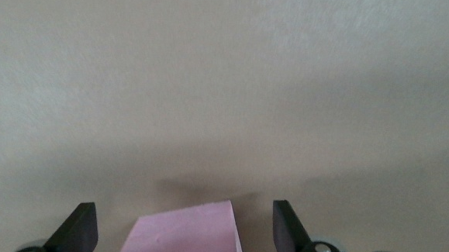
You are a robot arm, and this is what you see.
**Question:** Tell me the gap between the fingertips and the pink block.
A: 0.6 centimetres B: 0.3 centimetres C: 2.6 centimetres D: 1.2 centimetres
**Answer:** C

